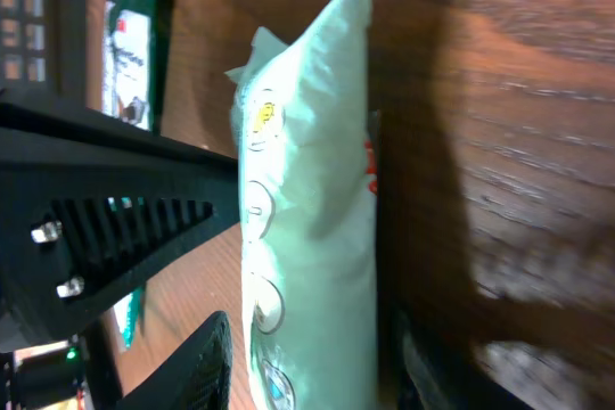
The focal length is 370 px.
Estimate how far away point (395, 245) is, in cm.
9.7
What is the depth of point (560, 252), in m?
0.067
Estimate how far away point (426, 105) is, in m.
0.087
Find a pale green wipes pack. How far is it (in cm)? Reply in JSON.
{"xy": [300, 109], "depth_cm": 7.6}
